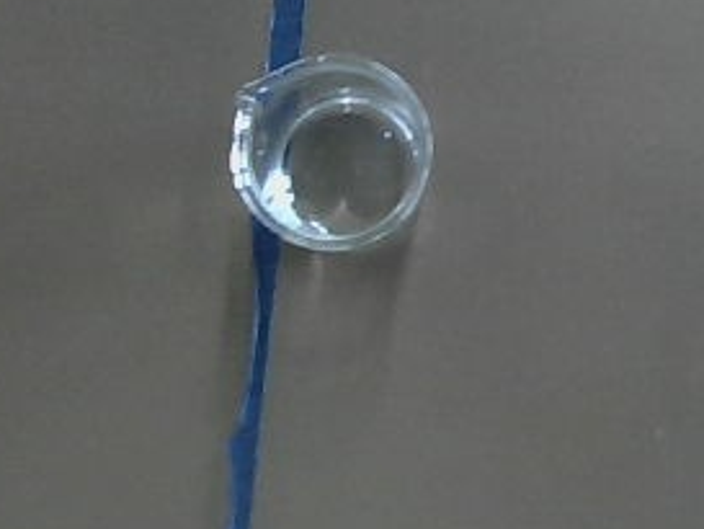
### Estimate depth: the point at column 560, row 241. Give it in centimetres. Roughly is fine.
35

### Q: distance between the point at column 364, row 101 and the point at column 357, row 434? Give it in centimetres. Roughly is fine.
10

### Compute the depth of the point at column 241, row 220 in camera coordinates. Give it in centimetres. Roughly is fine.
36

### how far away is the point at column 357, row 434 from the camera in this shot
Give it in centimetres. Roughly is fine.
36

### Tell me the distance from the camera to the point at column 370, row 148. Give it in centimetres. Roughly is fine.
36

